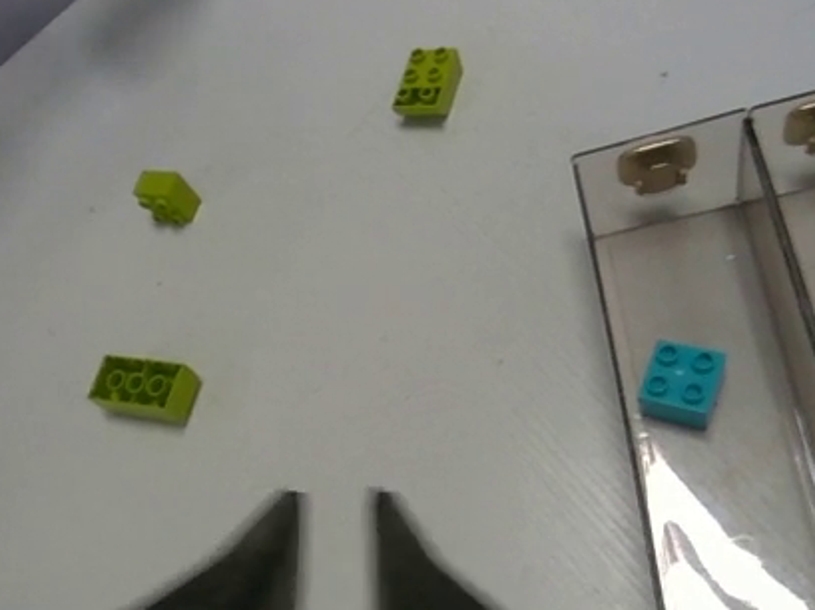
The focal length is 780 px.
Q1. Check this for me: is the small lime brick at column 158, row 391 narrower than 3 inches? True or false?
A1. True.

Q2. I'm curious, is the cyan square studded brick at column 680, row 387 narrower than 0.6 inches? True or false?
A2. False.

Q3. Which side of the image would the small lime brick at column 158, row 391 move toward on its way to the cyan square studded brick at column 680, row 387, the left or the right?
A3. right

